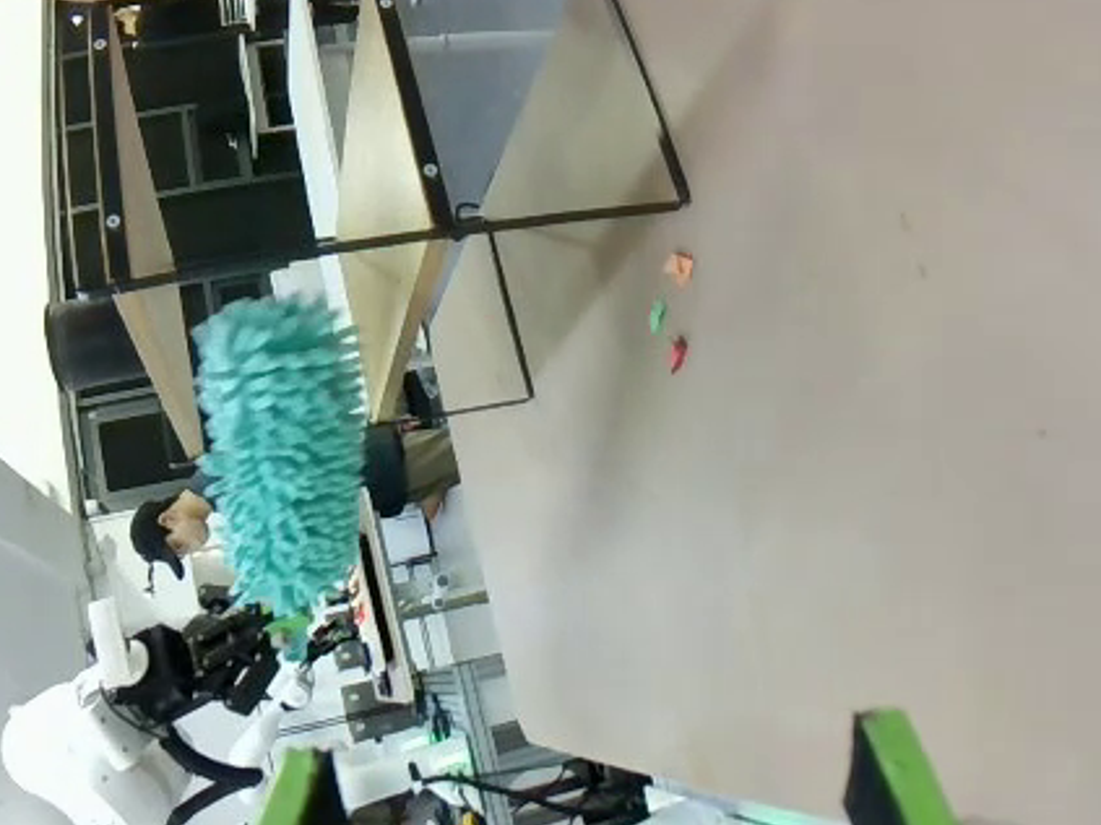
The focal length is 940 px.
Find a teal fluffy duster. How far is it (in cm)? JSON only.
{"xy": [279, 381], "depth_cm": 55.4}
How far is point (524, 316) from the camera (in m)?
0.887
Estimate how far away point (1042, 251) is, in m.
0.290
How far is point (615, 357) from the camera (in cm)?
69.7
